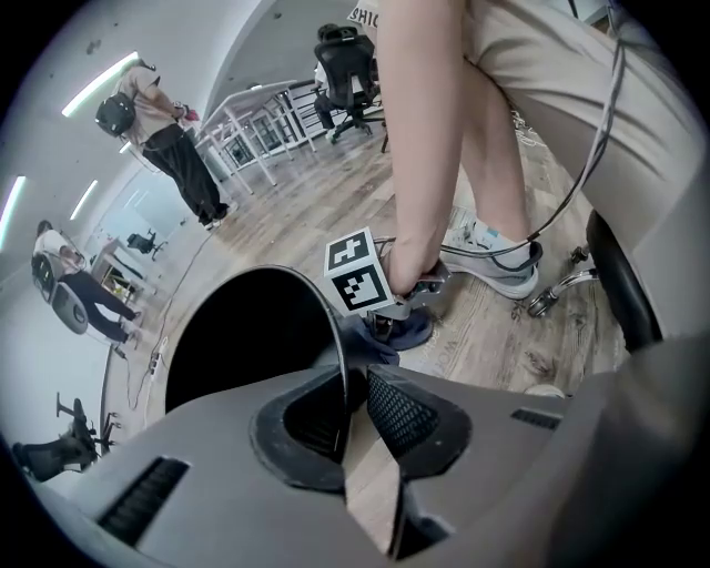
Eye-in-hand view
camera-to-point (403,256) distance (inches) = 8
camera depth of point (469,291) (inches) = 13
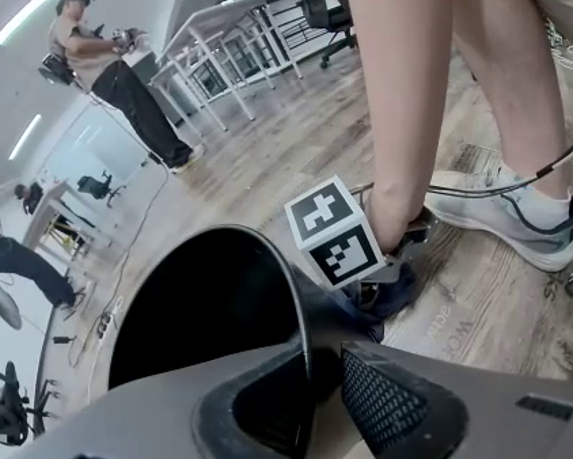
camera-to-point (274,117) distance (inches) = 46
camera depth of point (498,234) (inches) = 9
